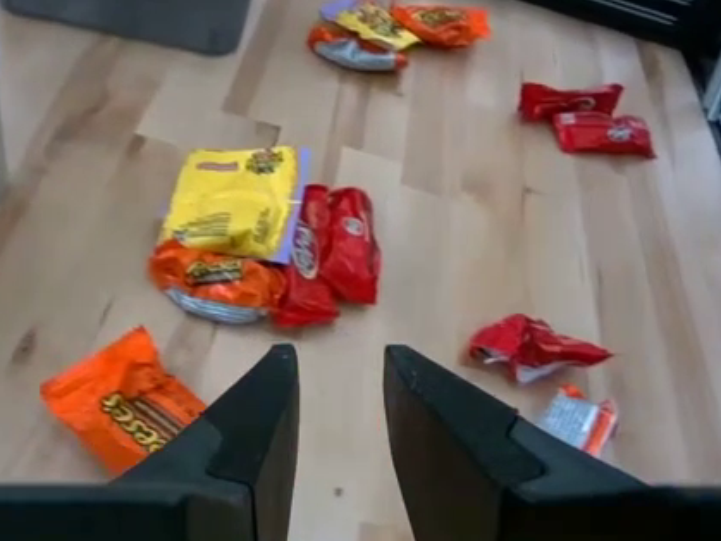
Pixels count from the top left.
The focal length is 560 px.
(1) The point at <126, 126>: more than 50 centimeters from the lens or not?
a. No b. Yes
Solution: a
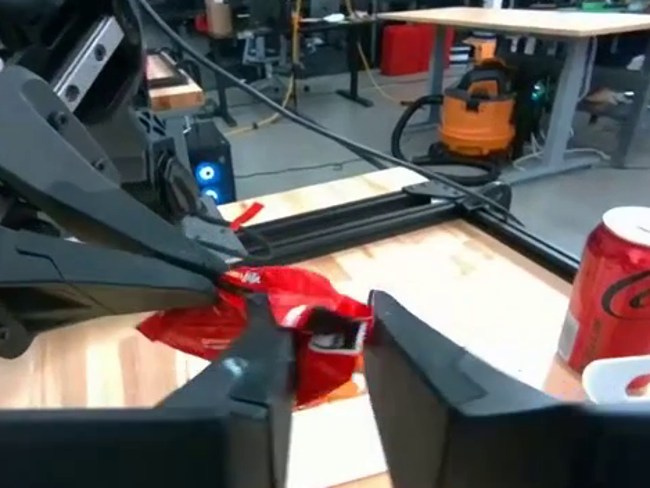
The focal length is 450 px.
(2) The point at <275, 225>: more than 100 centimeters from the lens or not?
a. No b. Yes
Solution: a
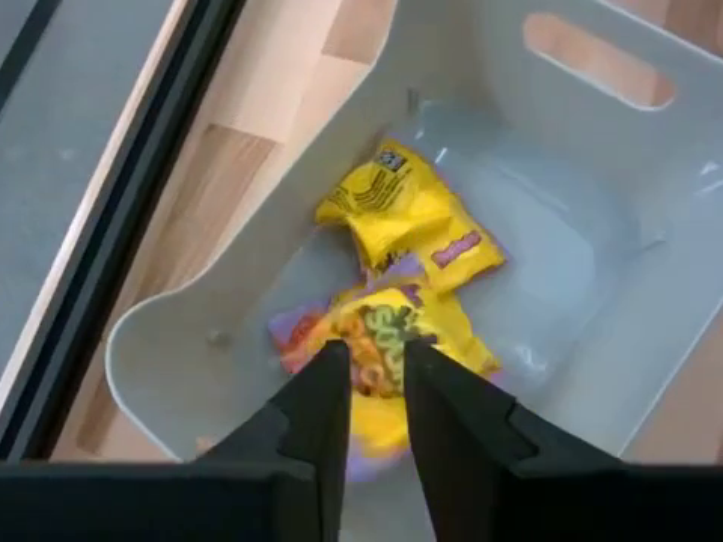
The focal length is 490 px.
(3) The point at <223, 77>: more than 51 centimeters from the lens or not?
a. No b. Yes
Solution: a
